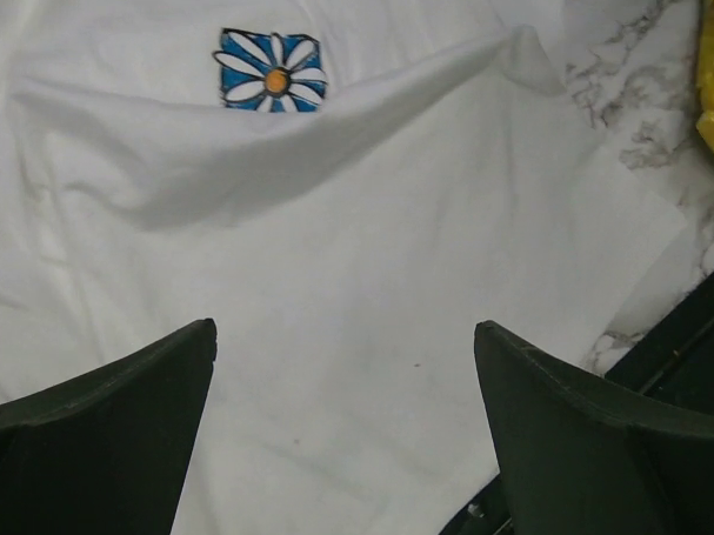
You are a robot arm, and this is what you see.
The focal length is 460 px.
[request] Say how far point (115, 66) is from point (682, 394). Report lengths in centimetres.
[reply] 47.4 centimeters
[request] depth from camera for point (127, 242)
Report lengths in centimetres.
[reply] 29.7 centimeters
[request] I want to know how far point (27, 45) is from the camera. Report lengths in centimetres.
[reply] 28.9 centimeters
[request] Is point (335, 475) further away from the camera than point (682, 394)? Yes or no?
[reply] no
[request] What's the depth of point (115, 66) in this frame (centimetres)?
[reply] 30.7 centimeters
[request] Who is nearer to the camera, point (533, 78) or point (272, 509)?
[reply] point (272, 509)
